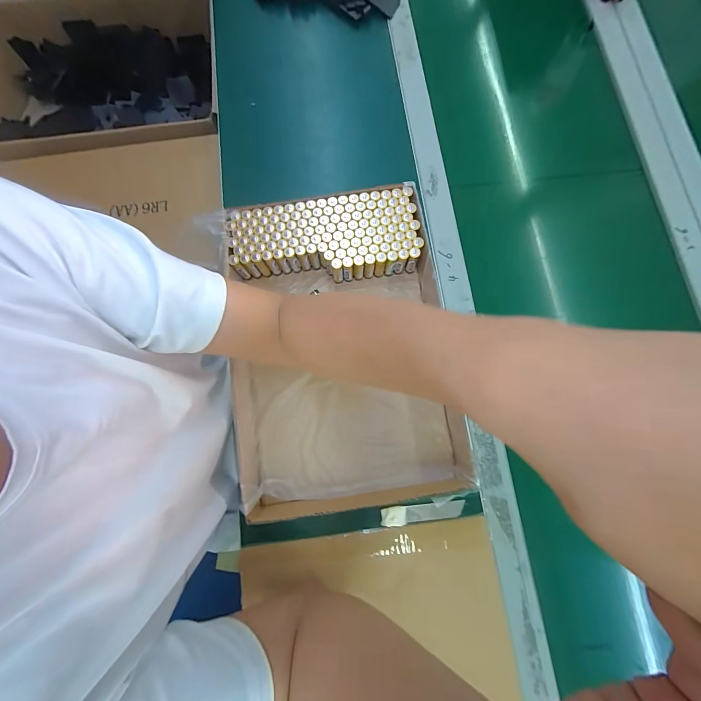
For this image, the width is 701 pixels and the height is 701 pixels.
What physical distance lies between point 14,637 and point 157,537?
0.09 m

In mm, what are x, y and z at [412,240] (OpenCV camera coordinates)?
(79, -139, 381)

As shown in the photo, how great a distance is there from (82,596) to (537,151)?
119.3 centimetres

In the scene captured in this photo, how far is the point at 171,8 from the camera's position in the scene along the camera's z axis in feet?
2.03

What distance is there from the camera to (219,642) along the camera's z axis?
0.752 ft

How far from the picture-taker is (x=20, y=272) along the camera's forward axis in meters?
0.17

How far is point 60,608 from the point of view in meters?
0.16

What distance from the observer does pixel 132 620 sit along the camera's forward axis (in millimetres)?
190

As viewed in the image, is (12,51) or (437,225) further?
(12,51)

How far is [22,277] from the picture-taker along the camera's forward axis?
0.558 ft

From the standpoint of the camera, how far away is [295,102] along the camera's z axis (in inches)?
19.47

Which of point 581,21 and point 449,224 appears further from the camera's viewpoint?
point 581,21

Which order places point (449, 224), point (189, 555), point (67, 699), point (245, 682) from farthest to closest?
point (449, 224) → point (189, 555) → point (245, 682) → point (67, 699)

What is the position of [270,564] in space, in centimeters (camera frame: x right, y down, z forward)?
(-9.7, 25.9, 36.5)

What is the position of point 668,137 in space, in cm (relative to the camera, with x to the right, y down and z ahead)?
(61.2, -41.1, 58.1)

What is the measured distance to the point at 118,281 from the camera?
20.7 centimetres

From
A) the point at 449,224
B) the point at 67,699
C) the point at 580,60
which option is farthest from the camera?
the point at 580,60

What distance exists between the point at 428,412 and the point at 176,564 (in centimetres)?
29.2

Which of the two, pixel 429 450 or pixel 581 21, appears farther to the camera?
pixel 581 21

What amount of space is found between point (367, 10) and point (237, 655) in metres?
0.85

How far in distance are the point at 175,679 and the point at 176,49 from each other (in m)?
1.05

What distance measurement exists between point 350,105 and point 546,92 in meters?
0.56

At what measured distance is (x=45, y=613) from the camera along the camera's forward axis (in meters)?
0.16
